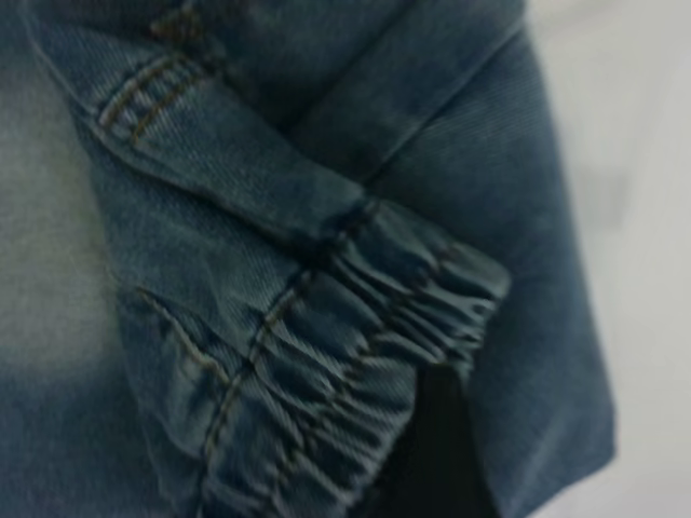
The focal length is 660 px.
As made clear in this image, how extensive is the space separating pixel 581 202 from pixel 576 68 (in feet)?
0.139

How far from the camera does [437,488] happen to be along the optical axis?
0.279 feet

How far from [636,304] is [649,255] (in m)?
0.018

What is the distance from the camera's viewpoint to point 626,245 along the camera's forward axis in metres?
0.226

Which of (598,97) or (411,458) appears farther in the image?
(598,97)

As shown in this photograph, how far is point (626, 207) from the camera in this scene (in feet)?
0.726

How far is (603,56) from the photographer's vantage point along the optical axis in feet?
0.676

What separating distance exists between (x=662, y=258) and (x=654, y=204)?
2.0cm

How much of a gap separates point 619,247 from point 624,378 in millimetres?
52

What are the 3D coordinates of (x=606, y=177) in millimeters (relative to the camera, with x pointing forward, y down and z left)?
(217, -29, -83)

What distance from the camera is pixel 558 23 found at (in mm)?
201

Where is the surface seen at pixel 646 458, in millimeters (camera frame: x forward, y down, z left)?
(263, 75, -116)

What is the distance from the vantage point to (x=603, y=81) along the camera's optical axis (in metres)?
0.208

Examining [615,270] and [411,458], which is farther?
[615,270]

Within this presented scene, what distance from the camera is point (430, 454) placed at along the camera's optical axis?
3.67 inches

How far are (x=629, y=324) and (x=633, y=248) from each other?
0.094ft

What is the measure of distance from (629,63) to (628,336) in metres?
0.094

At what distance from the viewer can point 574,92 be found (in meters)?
0.208

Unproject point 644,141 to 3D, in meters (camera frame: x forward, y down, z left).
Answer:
(0.216, -0.040, -0.094)

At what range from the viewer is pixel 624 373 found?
0.800 ft
